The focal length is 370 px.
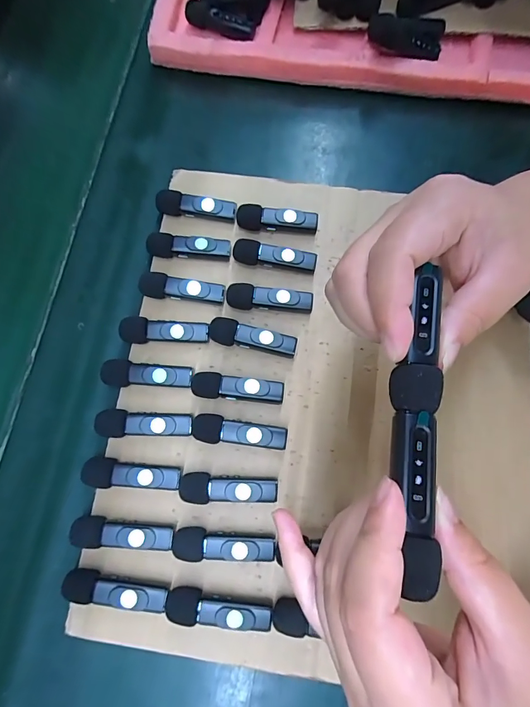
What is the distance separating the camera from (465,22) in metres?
0.331

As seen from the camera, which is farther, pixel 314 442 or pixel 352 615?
pixel 314 442

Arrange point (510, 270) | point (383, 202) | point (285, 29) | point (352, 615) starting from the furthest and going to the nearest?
point (285, 29)
point (383, 202)
point (510, 270)
point (352, 615)

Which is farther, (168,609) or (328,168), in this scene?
(328,168)

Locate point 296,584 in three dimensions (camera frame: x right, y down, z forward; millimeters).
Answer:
(14, 106, 172)

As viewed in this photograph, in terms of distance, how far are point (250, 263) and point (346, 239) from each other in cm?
8.3

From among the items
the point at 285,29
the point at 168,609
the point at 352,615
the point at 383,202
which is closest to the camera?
the point at 352,615

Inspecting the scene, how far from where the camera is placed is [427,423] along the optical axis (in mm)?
145

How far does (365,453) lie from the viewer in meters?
0.264

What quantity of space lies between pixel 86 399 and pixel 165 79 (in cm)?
30.6

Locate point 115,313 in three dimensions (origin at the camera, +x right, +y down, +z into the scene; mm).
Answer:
(-116, -31, 291)

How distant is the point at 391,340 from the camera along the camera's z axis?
0.495ft

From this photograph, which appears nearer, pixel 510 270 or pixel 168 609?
pixel 510 270

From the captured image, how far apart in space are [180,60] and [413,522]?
0.413 metres

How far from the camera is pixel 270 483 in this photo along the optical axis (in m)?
0.247

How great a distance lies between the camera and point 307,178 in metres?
0.322

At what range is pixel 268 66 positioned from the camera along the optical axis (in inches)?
13.21

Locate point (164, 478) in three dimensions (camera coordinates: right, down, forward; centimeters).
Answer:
(-6.6, 8.3, 24.8)

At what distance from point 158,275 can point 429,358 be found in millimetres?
208

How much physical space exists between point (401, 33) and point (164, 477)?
0.405m

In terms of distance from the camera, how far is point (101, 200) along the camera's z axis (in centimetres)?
32.0

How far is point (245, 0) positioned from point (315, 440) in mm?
389

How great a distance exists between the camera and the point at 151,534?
0.780 feet
